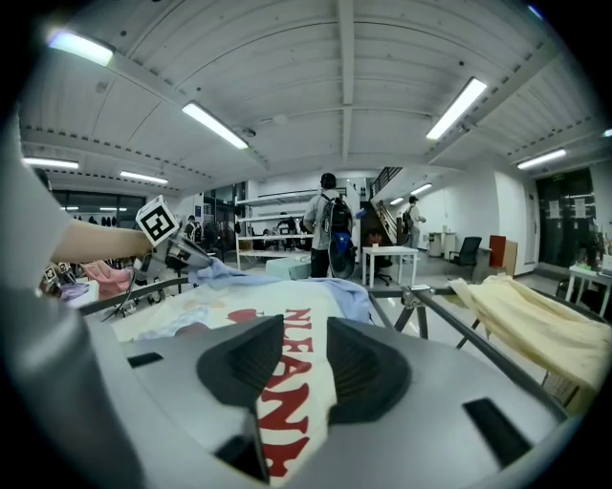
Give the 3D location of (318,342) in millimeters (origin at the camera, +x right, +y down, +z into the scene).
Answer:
(13, 124, 166)

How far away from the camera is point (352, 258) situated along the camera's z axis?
1.467 metres

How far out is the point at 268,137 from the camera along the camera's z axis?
2.254 metres

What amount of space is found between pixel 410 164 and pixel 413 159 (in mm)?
155

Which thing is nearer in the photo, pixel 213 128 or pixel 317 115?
pixel 213 128

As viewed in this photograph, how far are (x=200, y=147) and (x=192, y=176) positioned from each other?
157.1 centimetres

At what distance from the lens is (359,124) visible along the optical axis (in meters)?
1.930

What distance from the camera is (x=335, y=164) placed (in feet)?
9.916

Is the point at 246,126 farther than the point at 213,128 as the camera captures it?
Yes

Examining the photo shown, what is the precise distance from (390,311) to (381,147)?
3178 mm

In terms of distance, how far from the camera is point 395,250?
2.186 metres

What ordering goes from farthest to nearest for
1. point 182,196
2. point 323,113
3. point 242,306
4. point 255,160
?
point 182,196, point 255,160, point 323,113, point 242,306

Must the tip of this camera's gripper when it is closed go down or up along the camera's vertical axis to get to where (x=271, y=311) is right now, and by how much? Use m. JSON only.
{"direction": "down", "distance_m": 0.059}

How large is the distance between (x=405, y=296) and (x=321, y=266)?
4.383 ft

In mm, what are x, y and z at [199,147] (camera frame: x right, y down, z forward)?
(-2181, -1984, 2109)

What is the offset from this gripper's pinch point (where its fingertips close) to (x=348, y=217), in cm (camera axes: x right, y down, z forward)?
(43.0, -37.0, 138.2)

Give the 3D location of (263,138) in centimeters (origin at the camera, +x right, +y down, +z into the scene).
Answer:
(-85.7, -205.7, 226.3)

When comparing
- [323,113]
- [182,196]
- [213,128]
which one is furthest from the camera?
[182,196]

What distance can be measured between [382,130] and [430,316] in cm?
305.0

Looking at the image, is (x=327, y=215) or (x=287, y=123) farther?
(x=287, y=123)

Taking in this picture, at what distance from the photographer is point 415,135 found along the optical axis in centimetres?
192.3

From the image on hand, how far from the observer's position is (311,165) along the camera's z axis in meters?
3.135

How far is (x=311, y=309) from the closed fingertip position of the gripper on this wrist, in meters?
0.146

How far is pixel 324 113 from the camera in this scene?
1706 mm

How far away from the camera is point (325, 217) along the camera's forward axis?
149.9 cm

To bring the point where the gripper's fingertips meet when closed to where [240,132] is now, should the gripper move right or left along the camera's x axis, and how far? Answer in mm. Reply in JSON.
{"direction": "left", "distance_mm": 1195}

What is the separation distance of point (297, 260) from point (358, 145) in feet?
8.806
